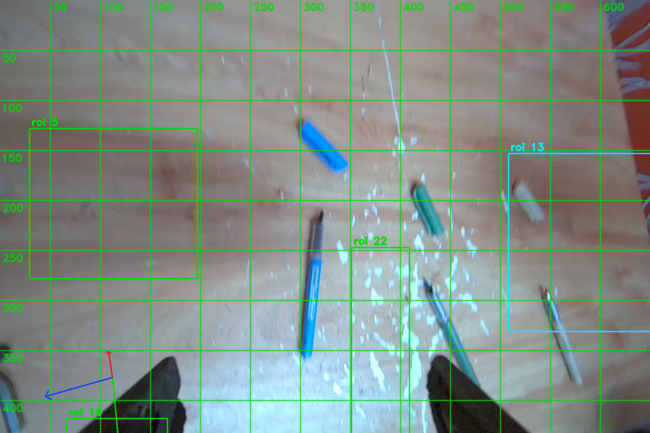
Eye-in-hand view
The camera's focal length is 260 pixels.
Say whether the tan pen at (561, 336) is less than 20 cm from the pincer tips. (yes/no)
no

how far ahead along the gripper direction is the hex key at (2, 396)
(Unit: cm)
4.0 cm

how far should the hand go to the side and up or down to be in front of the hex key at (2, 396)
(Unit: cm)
left 18.7 cm / down 7.7 cm

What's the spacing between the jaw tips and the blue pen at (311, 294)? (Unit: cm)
13.8 cm

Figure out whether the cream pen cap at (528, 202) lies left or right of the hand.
right

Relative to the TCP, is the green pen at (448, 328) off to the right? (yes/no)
yes

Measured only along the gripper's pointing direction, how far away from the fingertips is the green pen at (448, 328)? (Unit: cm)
13.8 cm

